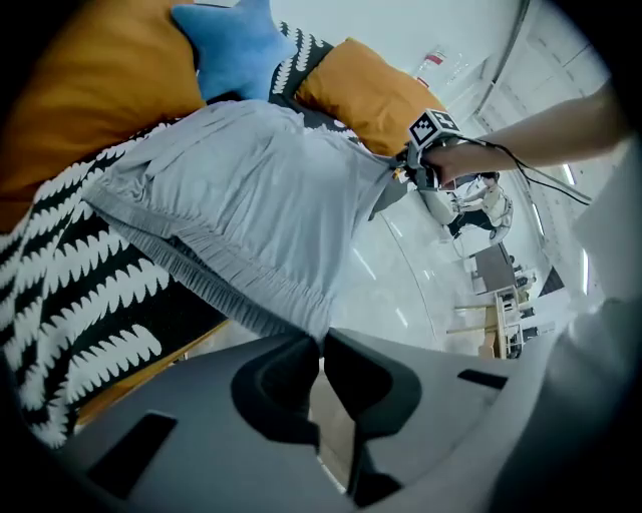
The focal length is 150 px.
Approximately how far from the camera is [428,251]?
55.08 inches

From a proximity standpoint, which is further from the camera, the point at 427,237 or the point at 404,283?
the point at 427,237

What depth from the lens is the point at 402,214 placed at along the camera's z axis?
4.498ft

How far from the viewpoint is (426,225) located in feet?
5.44

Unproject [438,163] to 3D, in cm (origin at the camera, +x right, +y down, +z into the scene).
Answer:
(23.1, -17.4, 22.6)

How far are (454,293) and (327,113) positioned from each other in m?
2.14

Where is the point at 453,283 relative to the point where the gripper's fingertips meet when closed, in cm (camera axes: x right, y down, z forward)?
(166.8, 32.7, 141.8)

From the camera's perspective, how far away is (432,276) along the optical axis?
1257mm

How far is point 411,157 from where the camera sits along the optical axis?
257 millimetres

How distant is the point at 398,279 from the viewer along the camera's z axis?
0.96 meters

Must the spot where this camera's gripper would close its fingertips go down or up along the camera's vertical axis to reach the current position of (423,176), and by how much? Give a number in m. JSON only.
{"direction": "up", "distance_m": 0.207}

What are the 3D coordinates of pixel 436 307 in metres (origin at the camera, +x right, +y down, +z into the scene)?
(1.034, 0.483, 1.113)

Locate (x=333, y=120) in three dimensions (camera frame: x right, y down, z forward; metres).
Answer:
(0.049, -0.488, 0.455)

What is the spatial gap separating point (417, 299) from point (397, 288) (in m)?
0.26

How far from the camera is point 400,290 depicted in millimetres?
930

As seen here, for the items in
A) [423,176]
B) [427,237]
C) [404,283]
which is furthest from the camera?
[427,237]

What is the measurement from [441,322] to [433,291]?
296mm

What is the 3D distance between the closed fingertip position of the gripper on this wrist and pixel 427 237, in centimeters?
188.3

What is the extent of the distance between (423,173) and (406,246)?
3.489ft

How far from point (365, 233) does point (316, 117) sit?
702mm

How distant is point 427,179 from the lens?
249mm

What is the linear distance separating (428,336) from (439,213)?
6.048 ft

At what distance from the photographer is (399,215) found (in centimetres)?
132.4

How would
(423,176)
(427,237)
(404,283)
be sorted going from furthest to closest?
(427,237) → (404,283) → (423,176)
